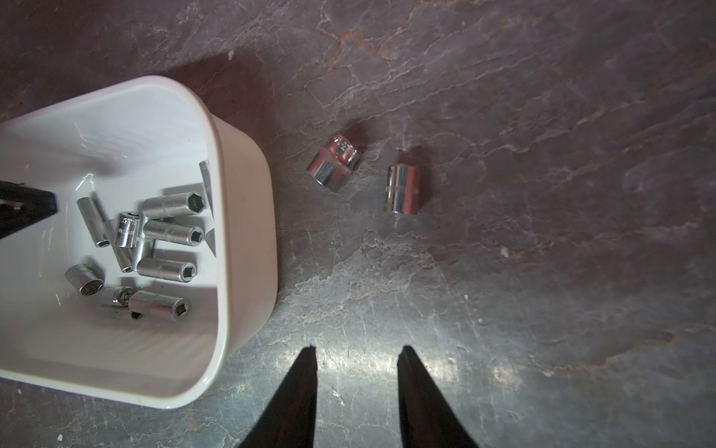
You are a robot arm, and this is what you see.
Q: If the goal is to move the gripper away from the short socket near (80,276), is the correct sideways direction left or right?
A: right
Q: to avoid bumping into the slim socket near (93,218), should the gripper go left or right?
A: right
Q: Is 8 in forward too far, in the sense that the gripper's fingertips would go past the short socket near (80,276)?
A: Yes
